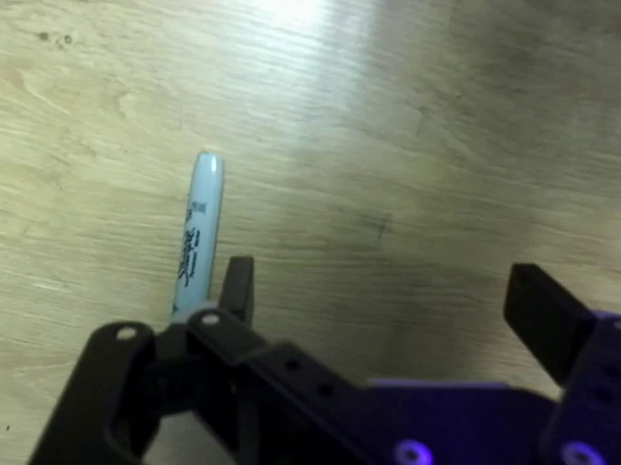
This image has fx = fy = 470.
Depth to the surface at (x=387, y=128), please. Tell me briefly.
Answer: Depth: 10.1 in.
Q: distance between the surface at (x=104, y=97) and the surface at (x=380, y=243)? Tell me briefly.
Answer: Estimated: 6.6 in.
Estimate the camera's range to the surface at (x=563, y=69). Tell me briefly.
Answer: Estimated at 10.2 in.
